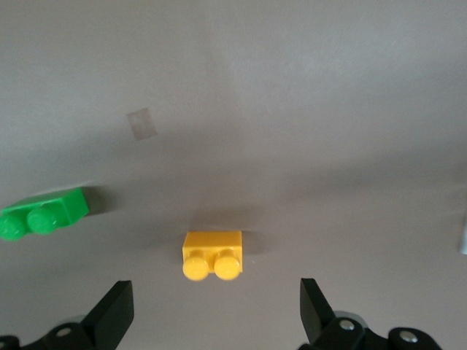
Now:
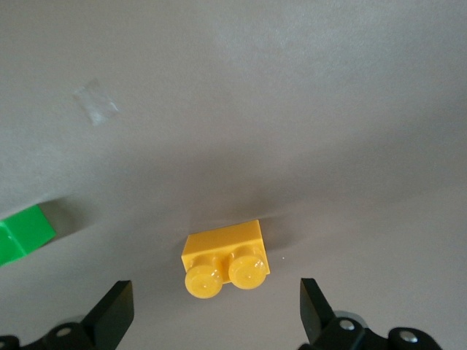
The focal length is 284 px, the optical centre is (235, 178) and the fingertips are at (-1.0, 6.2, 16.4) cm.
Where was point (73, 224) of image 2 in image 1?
[104, 206]
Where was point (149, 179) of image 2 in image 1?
[167, 185]
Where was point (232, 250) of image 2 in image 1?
[218, 250]
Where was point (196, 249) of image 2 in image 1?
[193, 244]
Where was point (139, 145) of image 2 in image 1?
[166, 159]
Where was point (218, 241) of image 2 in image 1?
[210, 242]
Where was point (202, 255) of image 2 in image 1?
[197, 250]
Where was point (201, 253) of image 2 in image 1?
[196, 248]
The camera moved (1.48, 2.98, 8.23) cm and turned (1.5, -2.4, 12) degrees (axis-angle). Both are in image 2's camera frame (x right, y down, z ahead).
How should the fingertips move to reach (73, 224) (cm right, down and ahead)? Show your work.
In image 1: (104, 206)
Lens distortion: small
Corrected for the turn = (104, 206) rotated by (-1.5, 2.4, -12) degrees = (127, 238)
Parallax in x = 127 - 73 = 54 px
Pixels from centre = 127 - 235 = -108 px
Depth = (focal length * move right - pixels from centre * move ahead) / parallax = (284 * 1.48 - (-108) * 8.23) / 54 = (420.32 - (-888.84)) / 54 = 1309.16 / 54 = 24.2 cm
Right of the camera ~ -14.0 cm
Down from the camera ~ 4.0 cm
From the fingertips = (right, down, depth) - fingertips = (-14.0, 4.0, 24.2) - (-1.0, 6.2, 16.4) = (-13.0, -2.2, 7.8) cm
Is that point where the fingertips would close? no
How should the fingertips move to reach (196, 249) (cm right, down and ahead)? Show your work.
In image 1: (193, 244)
Lens distortion: small
Corrected for the turn = (193, 244) rotated by (-1.5, 2.4, -12) degrees = (220, 258)
Parallax in x = 220 - 196 = 24 px
Pixels from centre = 220 - 235 = -15 px
Depth = (focal length * move right - pixels from centre * move ahead) / parallax = (284 * 1.48 - (-15) * 8.23) / 24 = (420.32 - (-123.45)) / 24 = 543.77 / 24 = 22.7 cm
Right of the camera = (x - centre x) * depth / focal length = (196 - 235) * 22.7 / 284 = -3.1 cm
Down from the camera = (y - centre y) * depth / focal length = (249 - 178) * 22.7 / 284 = 5.7 cm
From the fingertips = (right, down, depth) - fingertips = (-3.1, 5.7, 22.7) - (-1.0, 6.2, 16.4) = (-2.1, -0.5, 6.3) cm
Is that point where the fingertips would close? no
